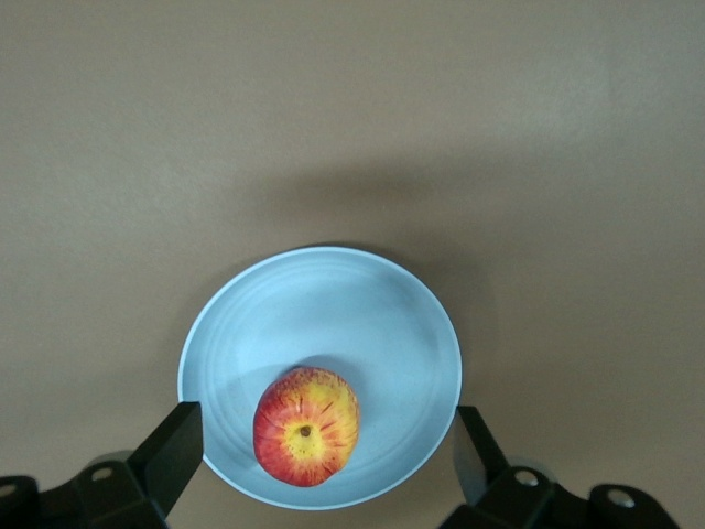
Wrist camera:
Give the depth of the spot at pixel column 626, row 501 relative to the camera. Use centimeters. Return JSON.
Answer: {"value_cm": 9.5}
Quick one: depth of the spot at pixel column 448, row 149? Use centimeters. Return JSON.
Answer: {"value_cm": 30.4}
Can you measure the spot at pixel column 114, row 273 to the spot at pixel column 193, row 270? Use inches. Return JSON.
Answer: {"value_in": 2.1}
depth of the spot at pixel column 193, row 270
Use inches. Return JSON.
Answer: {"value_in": 11.7}
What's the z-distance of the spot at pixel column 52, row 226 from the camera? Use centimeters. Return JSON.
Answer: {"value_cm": 28.1}
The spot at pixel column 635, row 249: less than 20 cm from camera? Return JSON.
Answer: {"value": false}
